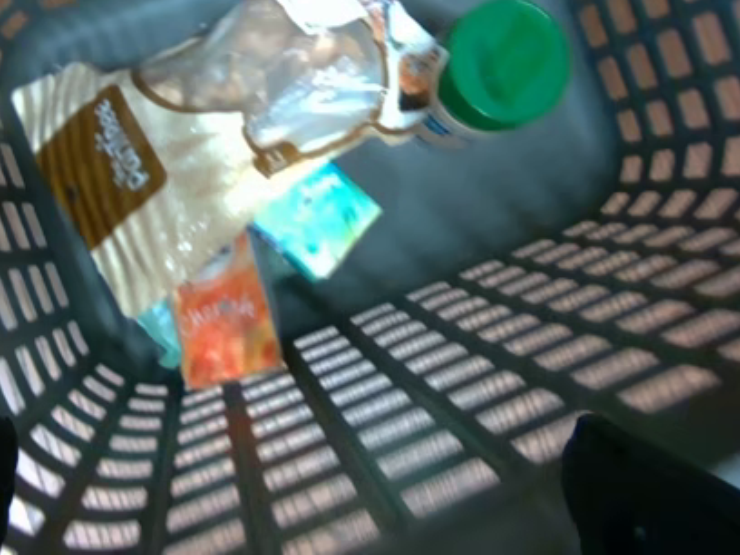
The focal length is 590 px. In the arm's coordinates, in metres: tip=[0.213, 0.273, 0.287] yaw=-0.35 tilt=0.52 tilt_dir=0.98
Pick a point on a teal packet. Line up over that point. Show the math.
Teal packet: pixel (312, 222)
Where the gripper would land: (226, 313)
Error right in the image ≈ 0.044 m
Error up in the image ≈ 0.048 m
Image right, in the arm's axes = (cos(yaw), sin(yaw)) = (cos(-0.35), sin(-0.35)) = (0.939, -0.343)
Image up, in the arm's axes = (-sin(yaw), cos(yaw)) = (0.343, 0.939)
Move = error right × image right + error up × image up = 0.044 × (0.939, -0.343) + 0.048 × (0.343, 0.939) = (0.058, 0.030) m
Goal = tip + move = (0.213, 0.273) + (0.058, 0.030) = (0.271, 0.303) m
Distance to move = √(0.058² + 0.030²) = 0.065 m
Lined up before moving (within 0.02 m)? 0.065 ≥ 0.02, so no
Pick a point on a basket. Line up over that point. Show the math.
Basket: pixel (603, 265)
Where the gripper would land: (226, 313)
Error right in the image ≈ 0.188 m
Error up in the image ≈ 0.027 m
Image right, in the arm's axes = (cos(yaw), sin(yaw)) = (cos(-0.35), sin(-0.35)) = (0.939, -0.343)
Image up, in the arm's axes = (-sin(yaw), cos(yaw)) = (0.343, 0.939)
Move = error right × image right + error up × image up = 0.188 × (0.939, -0.343) + 0.027 × (0.343, 0.939) = (0.186, -0.039) m
Goal = tip + move = (0.213, 0.273) + (0.186, -0.039) = (0.399, 0.234) m
Distance to move = √(0.186² + (-0.039)²) = 0.190 m
Lined up before moving (within 0.02 m)? 0.190 ≥ 0.02, so no
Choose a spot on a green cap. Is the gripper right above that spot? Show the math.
Green cap: pixel (506, 71)
Where the gripper would land: (226, 313)
Error right in the image ≈ 0.139 m
Error up in the image ≈ 0.125 m
Image right, in the arm's axes = (cos(yaw), sin(yaw)) = (cos(-0.35), sin(-0.35)) = (0.939, -0.343)
Image up, in the arm's axes = (-sin(yaw), cos(yaw)) = (0.343, 0.939)
Move = error right × image right + error up × image up = 0.139 × (0.939, -0.343) + 0.125 × (0.343, 0.939) = (0.173, 0.070) m
Goal = tip + move = (0.213, 0.273) + (0.173, 0.070) = (0.386, 0.343) m
Distance to move = √(0.173² + 0.070²) = 0.187 m
Lined up (within 0.02 m)? 0.187 ≥ 0.02, so no
